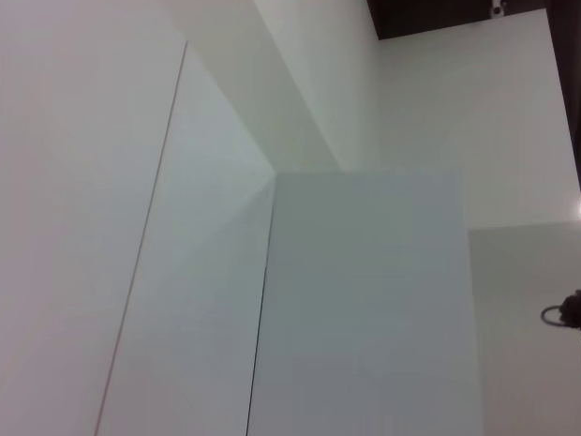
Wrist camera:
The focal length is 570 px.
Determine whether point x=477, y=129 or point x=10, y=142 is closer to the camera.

Depth-wise, of point x=477, y=129 and point x=10, y=142, the nearer is point x=10, y=142.

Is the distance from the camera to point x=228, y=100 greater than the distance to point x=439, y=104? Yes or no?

No.

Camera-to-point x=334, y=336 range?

The scene depth at point x=334, y=336 is 1.034 m.

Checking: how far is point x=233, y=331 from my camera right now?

Relative to the camera, point x=233, y=331 sits at a depth of 0.974 m.

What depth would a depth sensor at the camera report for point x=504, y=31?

From where the picture was taken, point x=504, y=31 is about 2.478 m away.

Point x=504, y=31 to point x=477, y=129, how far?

The direct distance between point x=504, y=31 and point x=477, y=129 works out to 0.513 m.

